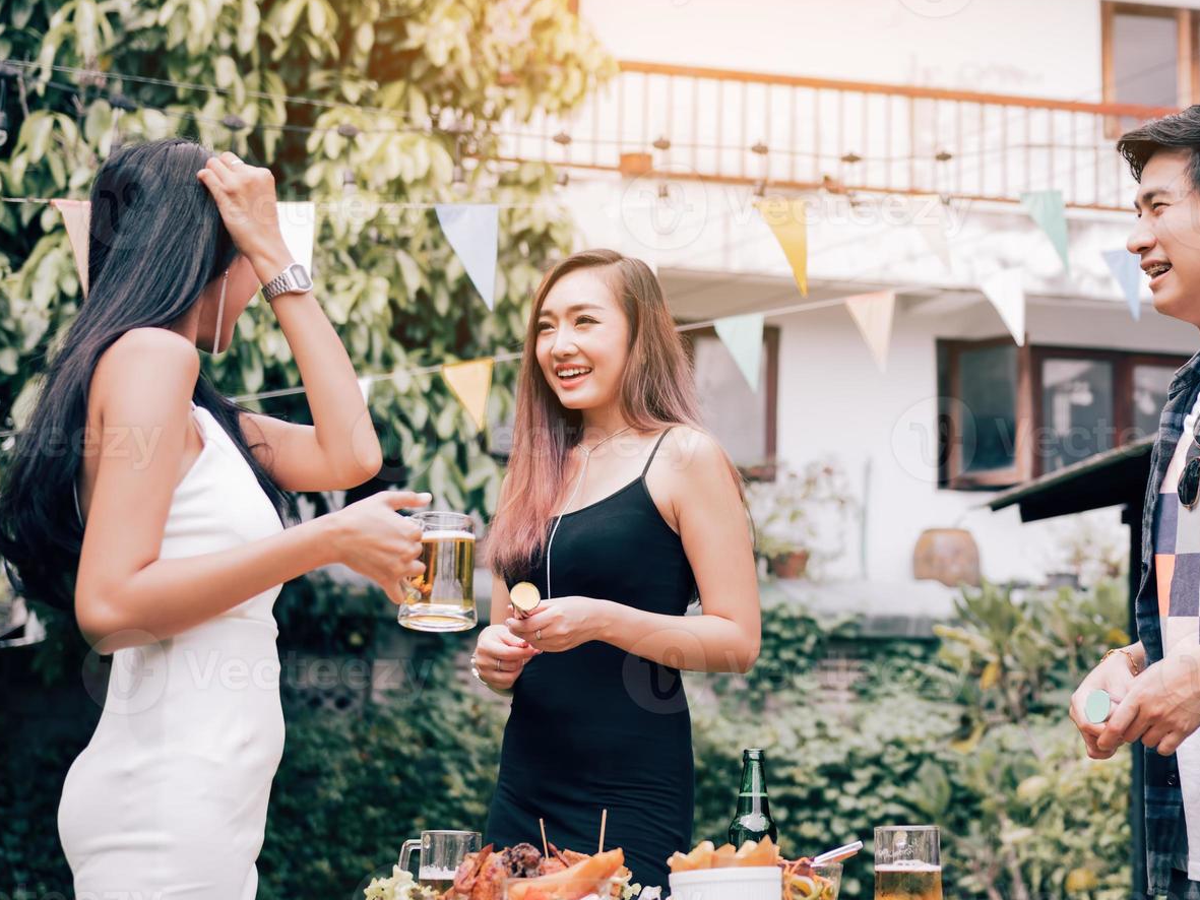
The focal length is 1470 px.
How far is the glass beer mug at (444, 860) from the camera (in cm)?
190.5
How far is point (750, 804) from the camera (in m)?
2.195
